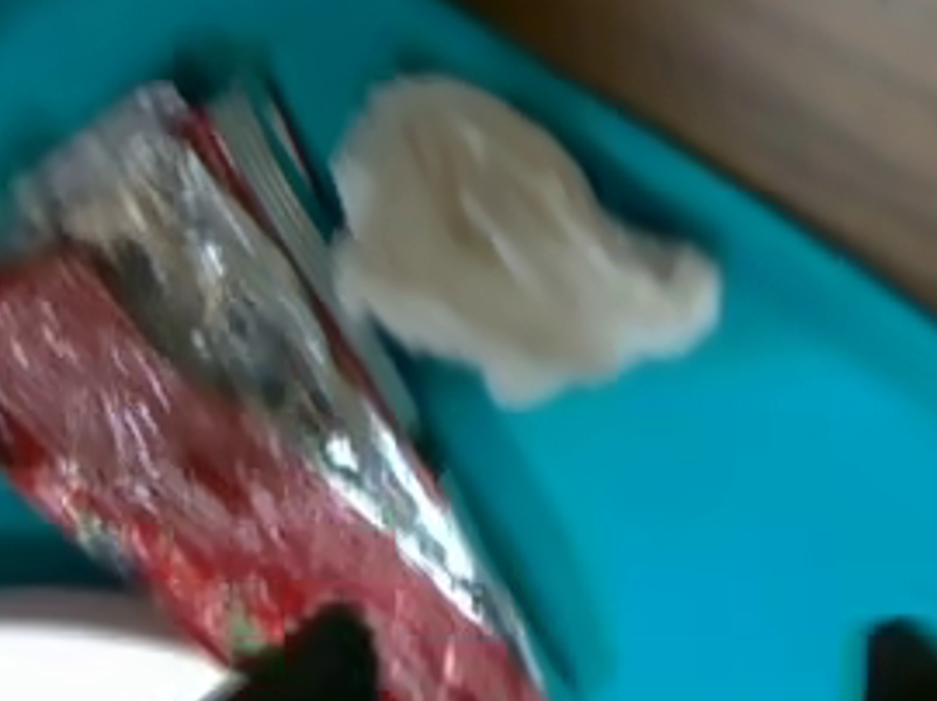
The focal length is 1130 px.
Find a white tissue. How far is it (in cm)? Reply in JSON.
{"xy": [491, 262], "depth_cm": 14.7}
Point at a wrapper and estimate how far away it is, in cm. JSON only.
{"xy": [137, 359], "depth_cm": 15.2}
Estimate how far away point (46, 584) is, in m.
0.20
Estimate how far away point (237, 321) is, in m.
0.15
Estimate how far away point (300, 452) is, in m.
0.16
